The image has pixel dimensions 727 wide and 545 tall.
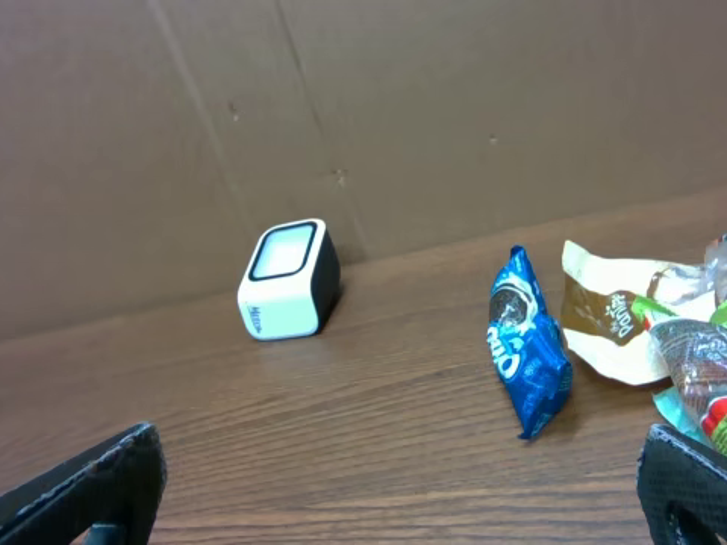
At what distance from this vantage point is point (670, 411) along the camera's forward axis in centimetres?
29.1

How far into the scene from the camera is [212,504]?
36.0cm

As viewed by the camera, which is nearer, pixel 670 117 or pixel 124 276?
pixel 670 117

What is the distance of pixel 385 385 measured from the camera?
1.366 feet

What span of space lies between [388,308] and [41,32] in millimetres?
538

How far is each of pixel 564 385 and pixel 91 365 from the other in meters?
0.58

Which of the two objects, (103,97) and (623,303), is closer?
(623,303)

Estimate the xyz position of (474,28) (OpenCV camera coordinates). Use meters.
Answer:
(0.121, -0.264, 0.519)

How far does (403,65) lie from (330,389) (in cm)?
36.4

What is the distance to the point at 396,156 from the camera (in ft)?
1.97

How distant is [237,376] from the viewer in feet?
1.67

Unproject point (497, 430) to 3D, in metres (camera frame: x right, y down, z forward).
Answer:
(0.093, 0.109, 0.332)

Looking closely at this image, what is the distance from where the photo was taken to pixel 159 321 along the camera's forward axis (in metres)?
0.71

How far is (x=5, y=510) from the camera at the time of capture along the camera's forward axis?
0.215 feet

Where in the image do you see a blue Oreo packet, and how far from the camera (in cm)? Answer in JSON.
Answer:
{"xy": [527, 344], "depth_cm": 33.5}

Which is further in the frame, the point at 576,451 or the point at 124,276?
the point at 124,276

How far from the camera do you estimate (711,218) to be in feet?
1.58

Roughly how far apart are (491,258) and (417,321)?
0.13 meters
